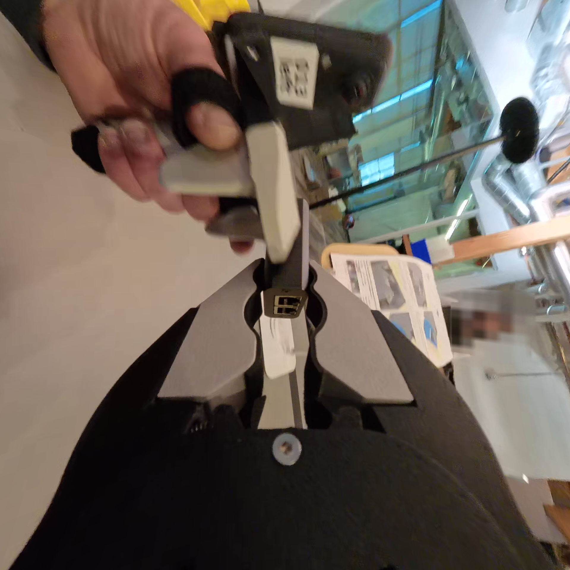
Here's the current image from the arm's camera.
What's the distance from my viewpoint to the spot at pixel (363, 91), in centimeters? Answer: about 16.5 cm
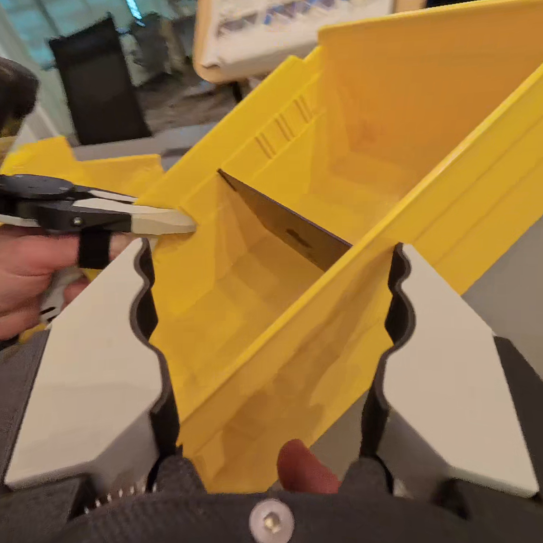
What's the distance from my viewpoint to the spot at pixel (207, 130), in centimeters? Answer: about 92.1 cm
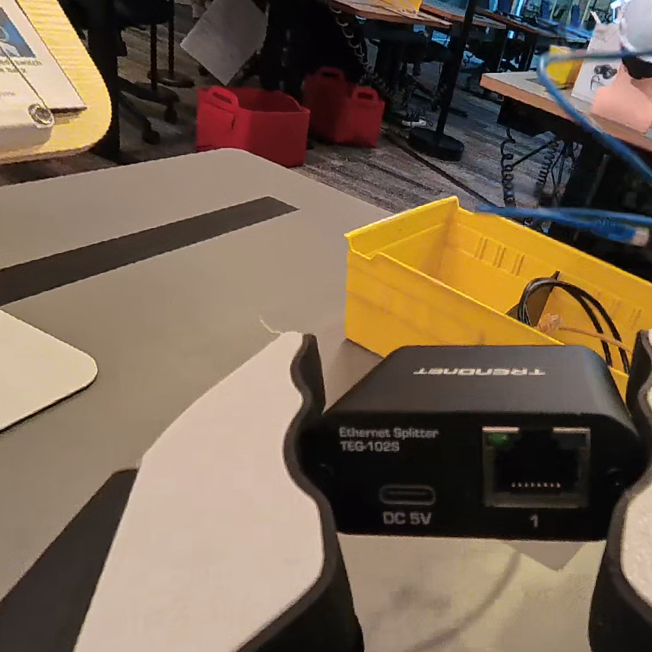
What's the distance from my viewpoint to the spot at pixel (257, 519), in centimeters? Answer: about 8.2 cm
